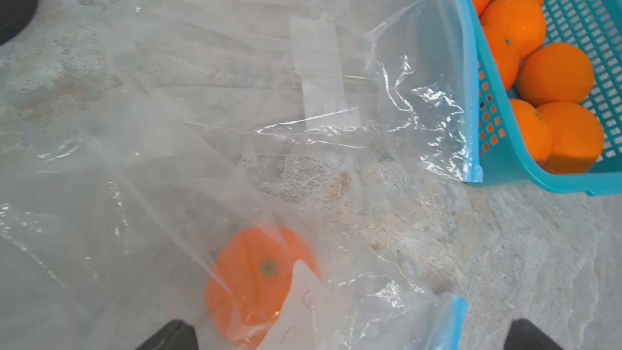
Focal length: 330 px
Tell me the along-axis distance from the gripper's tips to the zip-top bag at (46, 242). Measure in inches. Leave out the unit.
3.8
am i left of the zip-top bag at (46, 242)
no
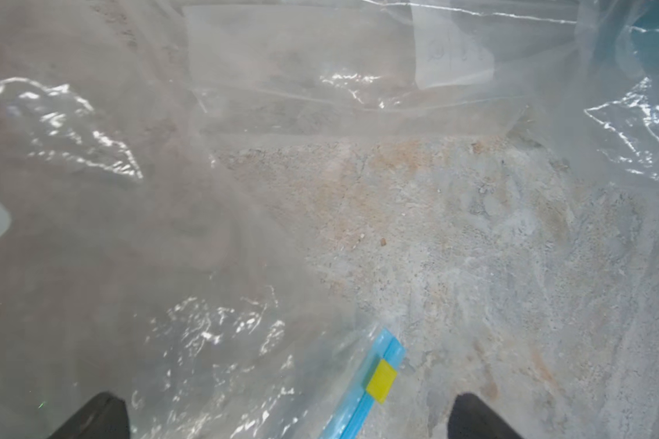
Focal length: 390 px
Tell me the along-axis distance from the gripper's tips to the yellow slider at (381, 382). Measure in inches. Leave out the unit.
2.0
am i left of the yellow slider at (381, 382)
yes
